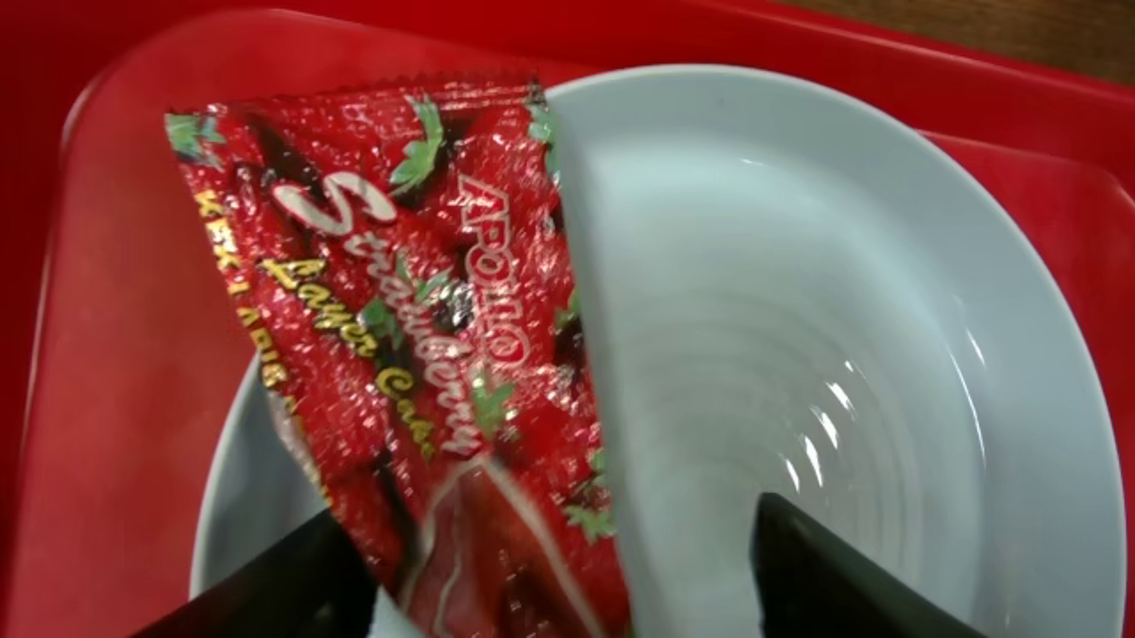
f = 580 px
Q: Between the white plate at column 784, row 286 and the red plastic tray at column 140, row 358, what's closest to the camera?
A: The red plastic tray sits closer.
